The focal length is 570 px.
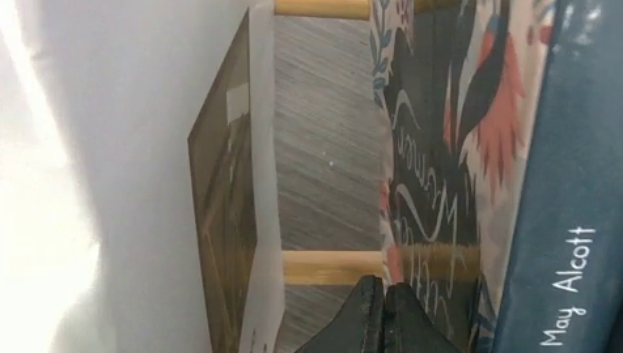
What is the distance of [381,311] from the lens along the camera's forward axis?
0.379 feet

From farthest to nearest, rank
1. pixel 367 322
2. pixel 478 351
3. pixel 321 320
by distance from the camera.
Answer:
1. pixel 321 320
2. pixel 367 322
3. pixel 478 351

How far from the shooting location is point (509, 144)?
0.068 metres

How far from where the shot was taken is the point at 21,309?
0.047 m

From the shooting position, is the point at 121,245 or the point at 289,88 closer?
the point at 121,245

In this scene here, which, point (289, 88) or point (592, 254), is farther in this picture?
point (289, 88)

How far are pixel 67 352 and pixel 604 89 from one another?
0.194 feet

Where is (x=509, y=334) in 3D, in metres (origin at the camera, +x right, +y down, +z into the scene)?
(0.028, 0.022, 0.076)

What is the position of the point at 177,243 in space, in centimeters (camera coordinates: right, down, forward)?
(-1.8, 0.9, 7.8)

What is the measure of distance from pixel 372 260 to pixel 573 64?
0.684 feet

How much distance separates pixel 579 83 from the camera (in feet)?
0.192

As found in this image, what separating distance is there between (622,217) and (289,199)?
237mm

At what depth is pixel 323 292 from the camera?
28.6 centimetres

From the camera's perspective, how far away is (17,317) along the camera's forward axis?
1.87 inches

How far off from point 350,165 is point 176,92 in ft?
0.753

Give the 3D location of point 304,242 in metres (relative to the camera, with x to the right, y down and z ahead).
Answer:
(-0.003, 0.034, 0.293)

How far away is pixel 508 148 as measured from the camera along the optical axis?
0.225 feet

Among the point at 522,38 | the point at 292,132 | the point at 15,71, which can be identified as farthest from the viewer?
the point at 292,132

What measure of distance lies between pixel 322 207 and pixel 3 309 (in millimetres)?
253

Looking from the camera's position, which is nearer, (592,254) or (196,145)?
(592,254)

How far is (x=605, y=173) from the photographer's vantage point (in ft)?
0.210

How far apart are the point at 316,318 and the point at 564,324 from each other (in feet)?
0.712

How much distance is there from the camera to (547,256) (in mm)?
69
